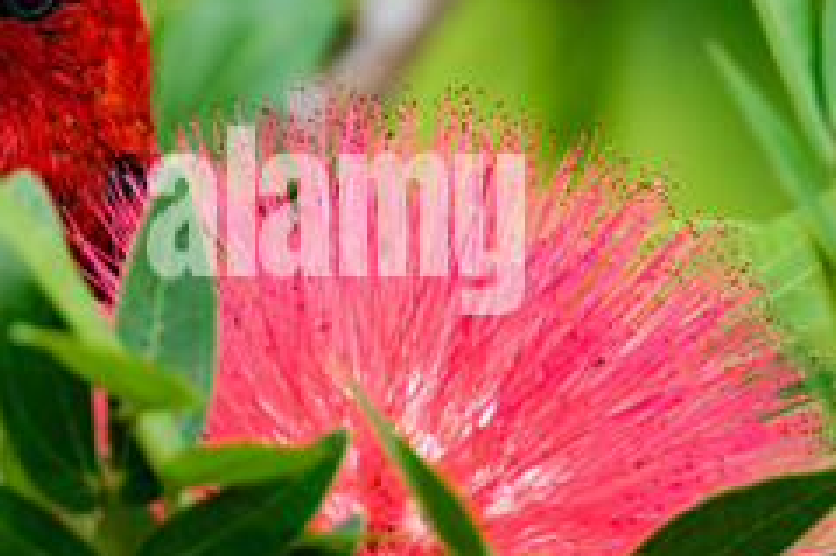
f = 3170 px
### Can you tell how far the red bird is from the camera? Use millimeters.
354mm

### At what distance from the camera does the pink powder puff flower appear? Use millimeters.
299mm

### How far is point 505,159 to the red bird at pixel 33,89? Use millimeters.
67mm

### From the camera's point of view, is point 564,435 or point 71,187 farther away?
Point 71,187

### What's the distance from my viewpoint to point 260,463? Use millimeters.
272mm

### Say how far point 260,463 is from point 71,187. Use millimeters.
86mm

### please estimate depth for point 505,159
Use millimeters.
312mm

